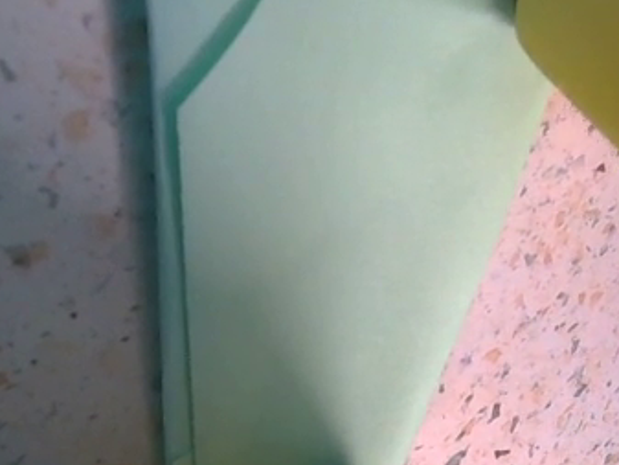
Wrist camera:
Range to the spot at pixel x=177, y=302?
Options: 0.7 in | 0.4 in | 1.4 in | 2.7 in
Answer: 2.7 in
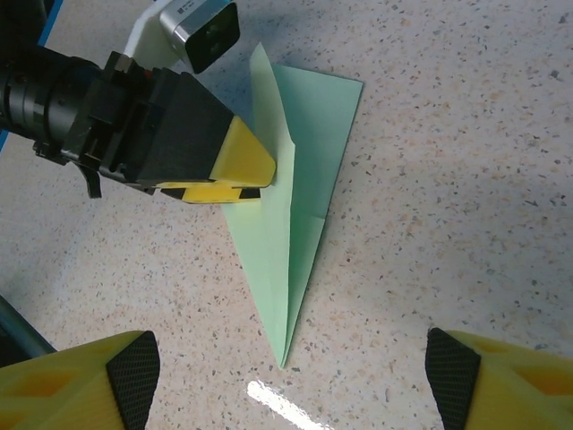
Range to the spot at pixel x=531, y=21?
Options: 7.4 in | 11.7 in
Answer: 7.4 in
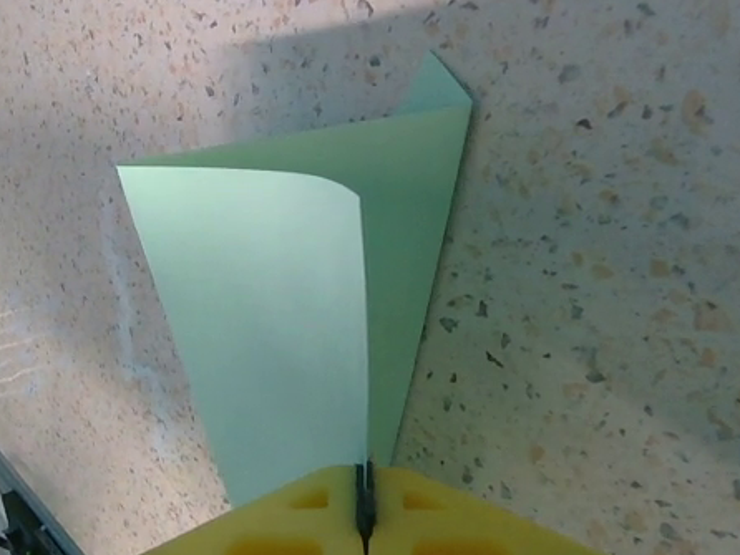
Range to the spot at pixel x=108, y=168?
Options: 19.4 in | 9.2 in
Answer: 9.2 in
